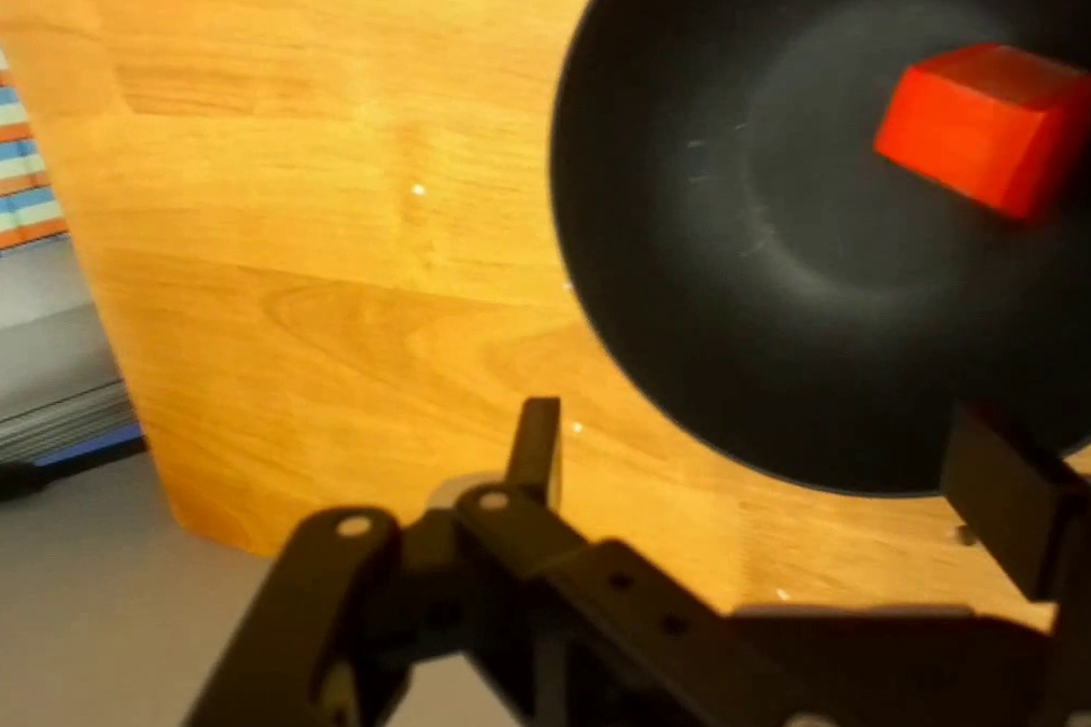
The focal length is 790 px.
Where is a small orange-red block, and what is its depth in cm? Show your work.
Pixel: (994, 111)
Endpoints: (903, 74), (1076, 157)
Size in pixels = √((1076 - 903)² + (157 - 74)²) = 192 px
Real size ≈ 5.1 cm
Distance from the camera = focal length · real size / size in pixels = 790 · 5.1 / 192 = 21.0 cm
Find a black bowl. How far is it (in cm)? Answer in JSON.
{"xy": [812, 297], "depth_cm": 27.4}
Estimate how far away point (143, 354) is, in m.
0.502
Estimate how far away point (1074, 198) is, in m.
0.225
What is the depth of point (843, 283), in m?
0.269
